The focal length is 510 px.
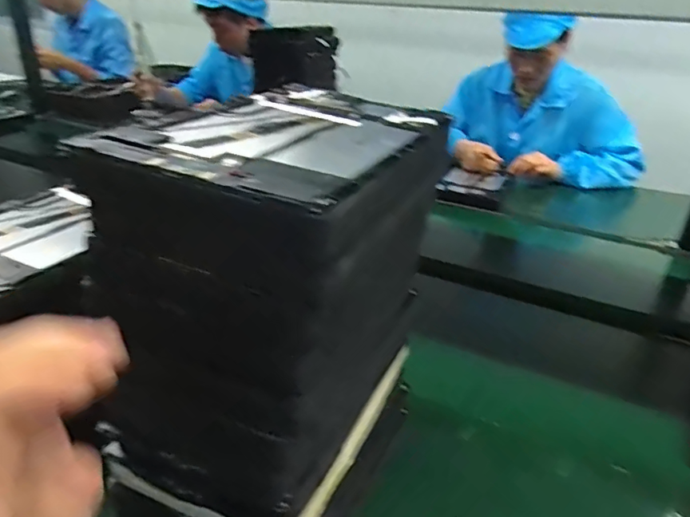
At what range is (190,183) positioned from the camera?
0.23 meters

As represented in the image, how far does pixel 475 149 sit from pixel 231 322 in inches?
46.69

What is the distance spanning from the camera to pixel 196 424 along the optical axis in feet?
1.02

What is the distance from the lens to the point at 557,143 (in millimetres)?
1473

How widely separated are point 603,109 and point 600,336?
728 millimetres

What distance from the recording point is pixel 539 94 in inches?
55.71

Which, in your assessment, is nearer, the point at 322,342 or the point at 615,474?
the point at 322,342

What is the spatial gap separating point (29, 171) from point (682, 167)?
6.632 feet

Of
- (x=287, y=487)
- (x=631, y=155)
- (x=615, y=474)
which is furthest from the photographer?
(x=631, y=155)

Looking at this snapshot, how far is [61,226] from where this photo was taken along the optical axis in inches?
19.66

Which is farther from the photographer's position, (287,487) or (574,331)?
(574,331)

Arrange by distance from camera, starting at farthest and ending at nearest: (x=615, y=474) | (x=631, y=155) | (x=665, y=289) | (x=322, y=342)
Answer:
1. (x=631, y=155)
2. (x=665, y=289)
3. (x=615, y=474)
4. (x=322, y=342)

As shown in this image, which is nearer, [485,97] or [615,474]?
[615,474]

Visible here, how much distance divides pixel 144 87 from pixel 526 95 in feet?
4.23

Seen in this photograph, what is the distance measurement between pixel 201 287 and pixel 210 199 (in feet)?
0.19

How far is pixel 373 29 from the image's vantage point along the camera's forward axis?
1465 millimetres

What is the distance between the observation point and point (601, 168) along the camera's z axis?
135.9cm

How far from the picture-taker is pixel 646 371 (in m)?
1.00

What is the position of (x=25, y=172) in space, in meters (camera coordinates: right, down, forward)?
(-0.809, -0.217, 1.321)

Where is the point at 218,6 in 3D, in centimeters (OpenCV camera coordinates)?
(-41.4, -82.5, 168.9)

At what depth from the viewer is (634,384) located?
39.09 inches

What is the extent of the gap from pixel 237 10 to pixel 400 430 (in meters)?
1.65

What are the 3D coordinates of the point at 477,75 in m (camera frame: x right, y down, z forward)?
(0.393, -0.542, 1.501)
